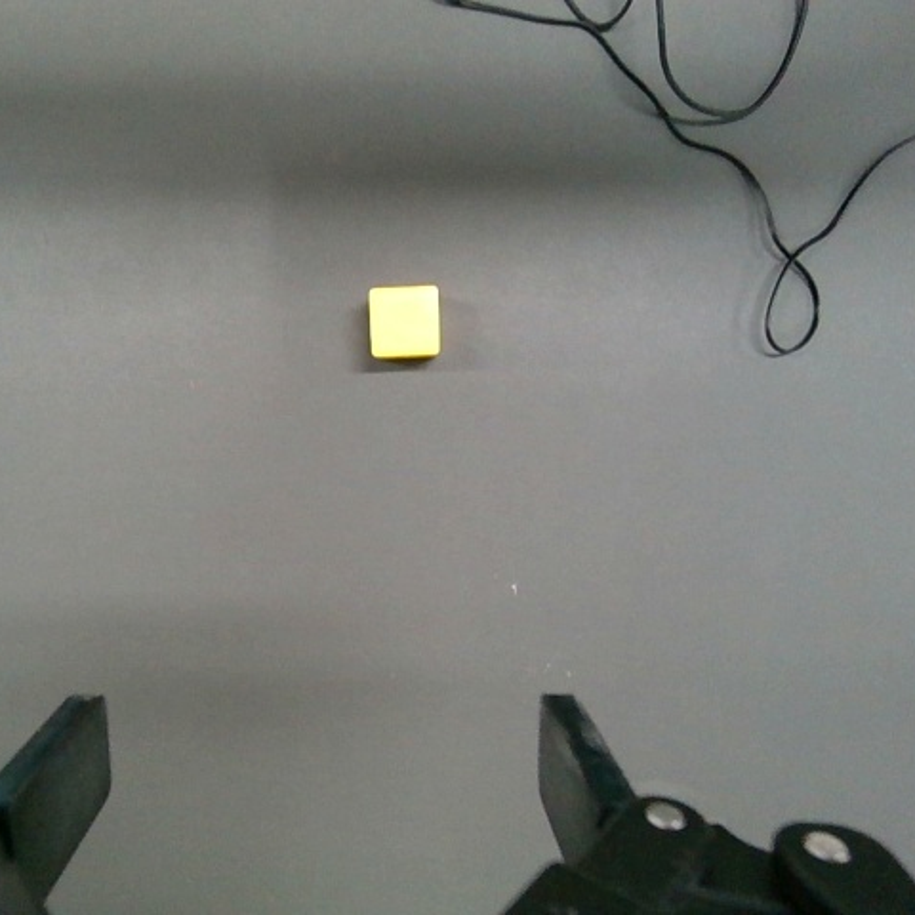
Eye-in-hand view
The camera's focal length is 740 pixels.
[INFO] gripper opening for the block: 0.050 m
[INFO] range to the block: 0.534 m
